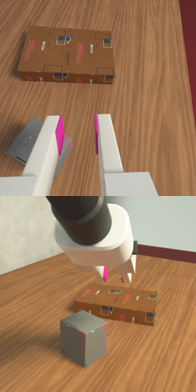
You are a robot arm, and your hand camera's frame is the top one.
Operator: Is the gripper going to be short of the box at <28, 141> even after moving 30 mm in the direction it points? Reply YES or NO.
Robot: YES
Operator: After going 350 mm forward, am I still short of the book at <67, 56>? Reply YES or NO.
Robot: NO
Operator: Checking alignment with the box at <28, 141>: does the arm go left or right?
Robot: That's left.
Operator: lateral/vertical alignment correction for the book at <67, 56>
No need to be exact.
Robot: Move 36 mm left and 12 mm up to align with the book at <67, 56>.
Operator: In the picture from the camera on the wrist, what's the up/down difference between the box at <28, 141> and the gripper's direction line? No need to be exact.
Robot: 66 mm down in the tool frame.
